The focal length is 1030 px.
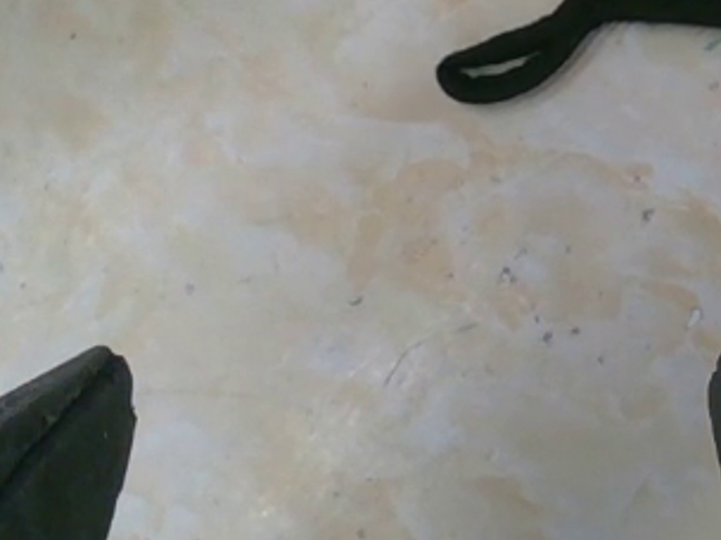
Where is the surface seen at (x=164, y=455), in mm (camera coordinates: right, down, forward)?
(-55, 53, 300)

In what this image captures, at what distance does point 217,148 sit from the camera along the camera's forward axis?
30.9cm

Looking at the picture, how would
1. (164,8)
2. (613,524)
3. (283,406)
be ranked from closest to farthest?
(613,524), (283,406), (164,8)

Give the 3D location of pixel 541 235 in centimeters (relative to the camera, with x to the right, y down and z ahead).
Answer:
(5.1, -1.0, 28.1)

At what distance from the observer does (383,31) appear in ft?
0.984

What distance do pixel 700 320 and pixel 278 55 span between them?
0.473 ft

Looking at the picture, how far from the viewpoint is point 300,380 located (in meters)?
0.293

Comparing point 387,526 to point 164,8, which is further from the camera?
point 164,8

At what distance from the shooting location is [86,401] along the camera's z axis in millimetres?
133

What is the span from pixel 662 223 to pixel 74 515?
18.9cm

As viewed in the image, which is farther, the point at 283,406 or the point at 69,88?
the point at 69,88

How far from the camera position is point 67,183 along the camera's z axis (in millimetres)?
319

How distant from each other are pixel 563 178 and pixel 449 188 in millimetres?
32

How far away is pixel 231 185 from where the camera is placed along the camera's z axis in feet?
1.004

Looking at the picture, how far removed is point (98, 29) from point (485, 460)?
0.177 m

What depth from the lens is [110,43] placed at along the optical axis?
0.322 metres

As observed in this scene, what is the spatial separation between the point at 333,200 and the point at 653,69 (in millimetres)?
98

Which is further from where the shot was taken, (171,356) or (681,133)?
(171,356)

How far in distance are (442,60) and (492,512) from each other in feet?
0.418

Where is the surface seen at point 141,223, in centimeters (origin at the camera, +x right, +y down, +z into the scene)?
(-6.4, -1.4, 31.2)

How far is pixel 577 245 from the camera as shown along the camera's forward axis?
0.278m

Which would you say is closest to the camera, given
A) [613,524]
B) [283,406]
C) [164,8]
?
[613,524]

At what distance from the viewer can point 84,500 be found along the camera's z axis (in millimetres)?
132
